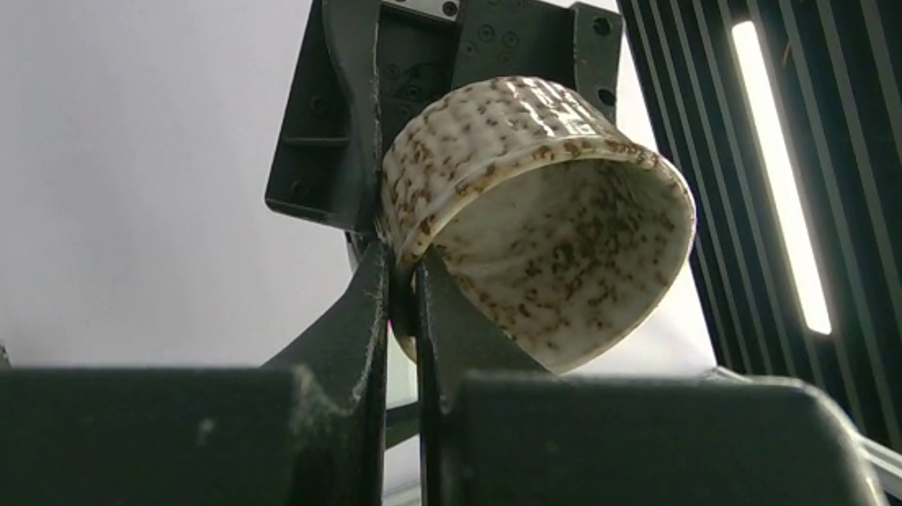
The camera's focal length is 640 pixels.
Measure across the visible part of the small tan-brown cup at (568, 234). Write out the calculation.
Real size ≈ 7.6 cm
Endpoints: (403, 130), (663, 294)
Apparent size = √((663 − 403)² + (294 − 130)²) = 307 px
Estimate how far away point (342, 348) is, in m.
0.08
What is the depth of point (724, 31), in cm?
240.2
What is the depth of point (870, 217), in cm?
199.1
